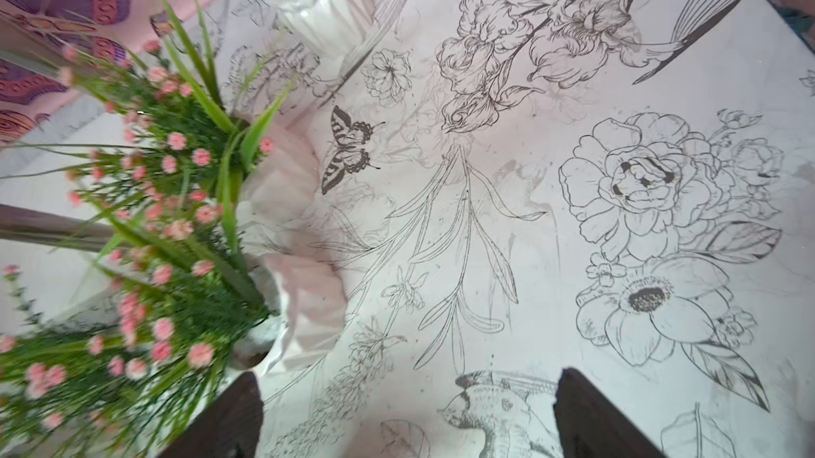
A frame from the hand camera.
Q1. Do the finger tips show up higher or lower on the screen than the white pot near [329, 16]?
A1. lower

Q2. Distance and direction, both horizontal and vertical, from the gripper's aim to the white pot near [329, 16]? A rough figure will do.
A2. left by 3 inches, up by 3 inches

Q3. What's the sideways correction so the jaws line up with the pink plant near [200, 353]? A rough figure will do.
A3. left by 4 inches

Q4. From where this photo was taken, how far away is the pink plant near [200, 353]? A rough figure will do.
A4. 7 inches

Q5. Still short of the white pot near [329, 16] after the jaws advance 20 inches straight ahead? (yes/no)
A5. no

